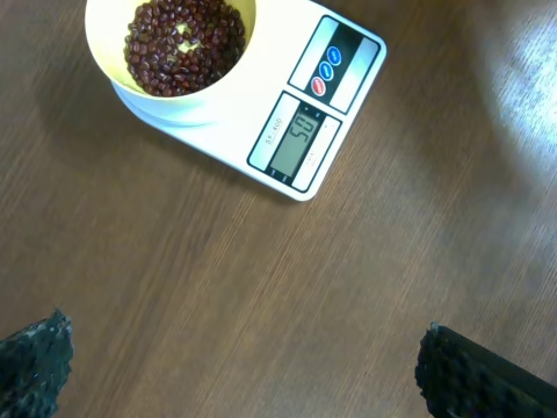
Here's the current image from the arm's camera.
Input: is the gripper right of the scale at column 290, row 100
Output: No
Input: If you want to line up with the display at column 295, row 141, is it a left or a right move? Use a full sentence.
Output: Relative to the end effector, the display at column 295, row 141 falls on the right.
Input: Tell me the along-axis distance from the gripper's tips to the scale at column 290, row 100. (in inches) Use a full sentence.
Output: Ignoring sideways offset, the scale at column 290, row 100 is ahead of the fingertips along the tool axis by 9.6 in.
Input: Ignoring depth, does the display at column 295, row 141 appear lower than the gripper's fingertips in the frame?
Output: No.
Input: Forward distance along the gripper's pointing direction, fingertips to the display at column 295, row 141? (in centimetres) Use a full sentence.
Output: Along where the gripper points, the separation between its tips and the display at column 295, row 141 is 22.9 cm.
